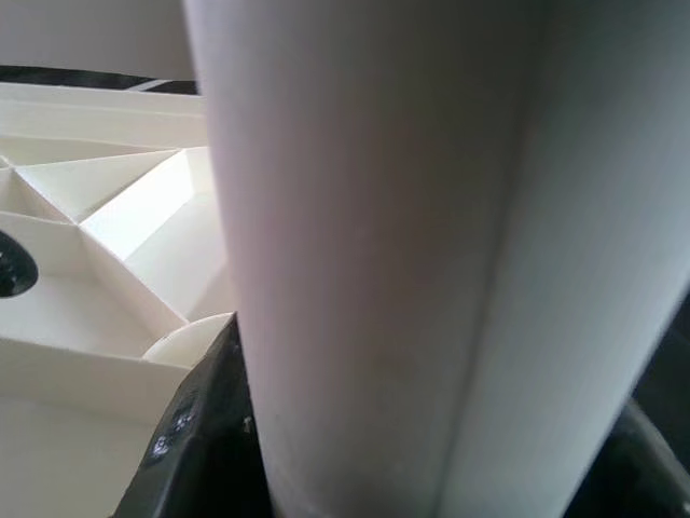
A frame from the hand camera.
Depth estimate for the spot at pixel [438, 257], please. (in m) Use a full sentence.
The image puts the spot at pixel [438, 257] at a depth of 0.045 m.
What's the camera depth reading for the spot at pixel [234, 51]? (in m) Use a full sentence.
Seen from the camera, the spot at pixel [234, 51] lies at a depth of 0.044 m.
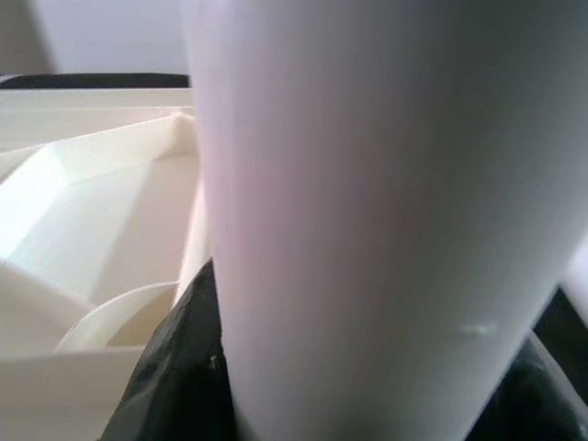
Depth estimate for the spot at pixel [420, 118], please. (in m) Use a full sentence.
The image puts the spot at pixel [420, 118] at a depth of 0.040 m.
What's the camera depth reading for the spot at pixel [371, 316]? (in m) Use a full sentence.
Seen from the camera, the spot at pixel [371, 316] lies at a depth of 0.051 m.
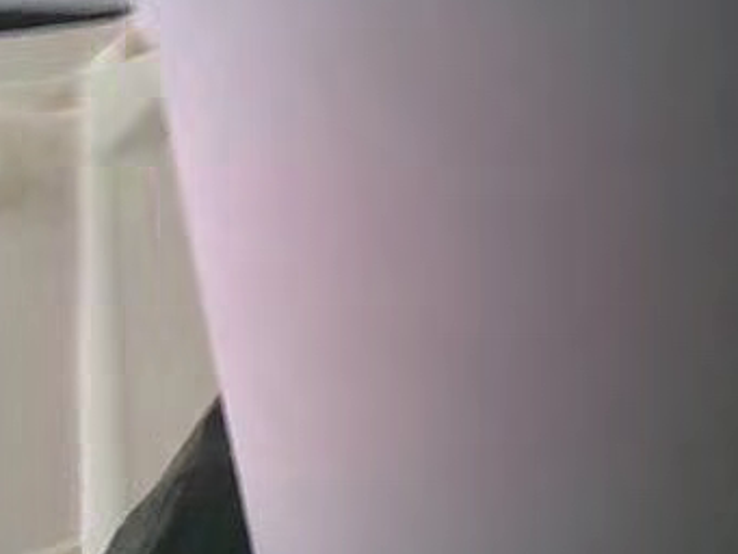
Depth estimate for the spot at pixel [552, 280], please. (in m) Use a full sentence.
The image puts the spot at pixel [552, 280] at a depth of 0.046 m.
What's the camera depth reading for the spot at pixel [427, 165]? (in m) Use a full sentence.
Seen from the camera, the spot at pixel [427, 165] lies at a depth of 0.051 m.
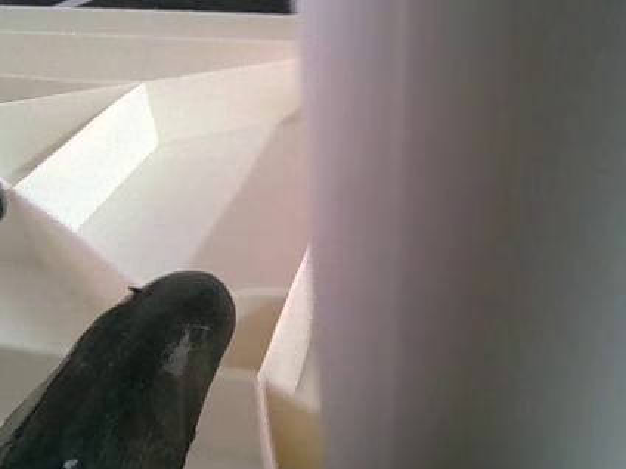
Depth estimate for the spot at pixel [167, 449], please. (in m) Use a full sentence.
The image puts the spot at pixel [167, 449] at a depth of 0.071 m.
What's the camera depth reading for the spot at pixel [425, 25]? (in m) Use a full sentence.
Seen from the camera, the spot at pixel [425, 25] lies at a depth of 0.072 m.
